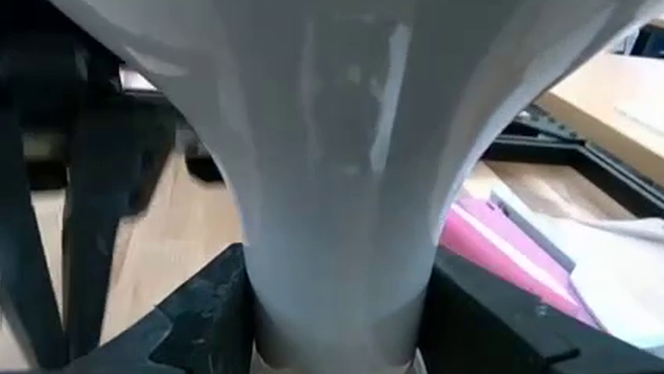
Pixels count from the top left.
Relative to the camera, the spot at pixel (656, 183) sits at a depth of 19.3 inches.
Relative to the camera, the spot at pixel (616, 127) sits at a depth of 22.4 inches.
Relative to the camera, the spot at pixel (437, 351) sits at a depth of 3.7 inches.
